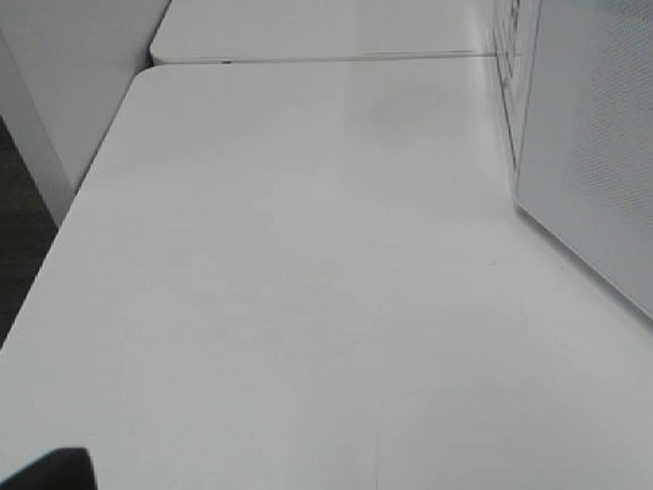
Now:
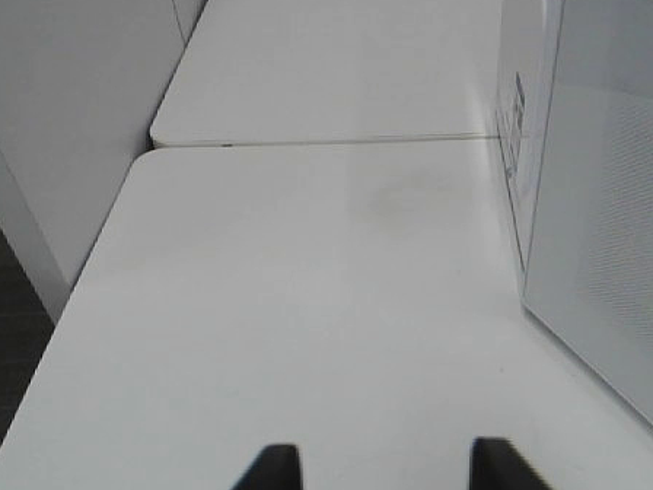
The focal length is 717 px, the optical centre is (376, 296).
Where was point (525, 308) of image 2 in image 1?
[517, 207]
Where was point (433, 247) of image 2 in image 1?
[429, 155]
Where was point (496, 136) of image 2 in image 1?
[493, 53]
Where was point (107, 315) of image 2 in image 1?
[110, 216]
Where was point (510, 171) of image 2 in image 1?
[506, 80]
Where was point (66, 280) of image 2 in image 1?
[70, 183]
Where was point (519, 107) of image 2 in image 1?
[515, 8]
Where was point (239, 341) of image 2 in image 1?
[240, 239]
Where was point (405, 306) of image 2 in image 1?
[402, 208]
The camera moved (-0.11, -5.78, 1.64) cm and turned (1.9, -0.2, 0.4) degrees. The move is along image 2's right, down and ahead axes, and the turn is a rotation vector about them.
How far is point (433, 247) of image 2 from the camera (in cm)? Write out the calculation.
In image 1: (429, 155)
Lens distortion: small
With the camera's turn undone = (429, 155) rotated by (-1.9, 0.2, -0.4) degrees = (430, 179)
Disparity in y = 179 - 247 = -68 px
Pixels from centre = 179 - 296 = -117 px
Depth = (focal length * move down - pixels from centre * move ahead) / disparity = (717 * (-5.78) - (-117) * 1.64) / (-68) = (-4144.26 - (-191.88)) / (-68) = -3952.38 / (-68) = 58.1 cm
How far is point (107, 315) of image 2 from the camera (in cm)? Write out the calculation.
In image 1: (110, 216)
Lens distortion: small
With the camera's turn undone = (110, 216) rotated by (-1.9, 0.2, -0.4) degrees = (113, 242)
Disparity in y = 242 - 315 = -73 px
Pixels from centre = 242 - 296 = -54 px
Depth = (focal length * move down - pixels from centre * move ahead) / disparity = (717 * (-5.78) - (-54) * 1.64) / (-73) = (-4144.26 - (-88.56)) / (-73) = -4055.7 / (-73) = 55.6 cm
